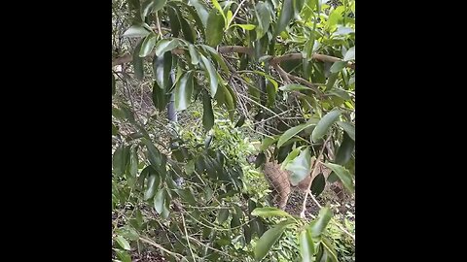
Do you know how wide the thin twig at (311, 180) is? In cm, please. roughly 0.6 cm
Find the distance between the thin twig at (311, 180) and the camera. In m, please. roughly 1.481 m
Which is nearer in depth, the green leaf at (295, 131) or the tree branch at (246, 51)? the green leaf
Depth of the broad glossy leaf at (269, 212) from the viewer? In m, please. roughly 1.369 m
